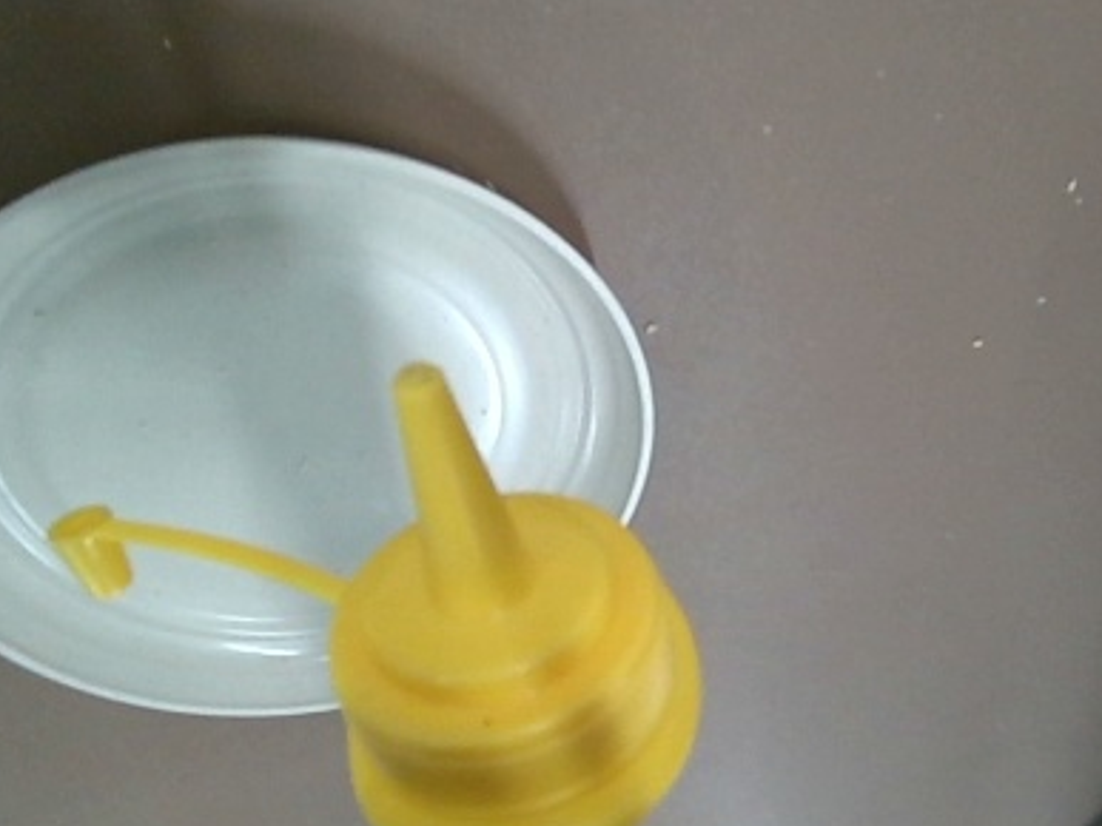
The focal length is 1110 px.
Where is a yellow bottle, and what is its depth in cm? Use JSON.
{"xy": [516, 650], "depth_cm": 12.1}
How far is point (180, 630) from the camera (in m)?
0.342
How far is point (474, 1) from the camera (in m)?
0.255
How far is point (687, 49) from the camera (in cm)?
27.6
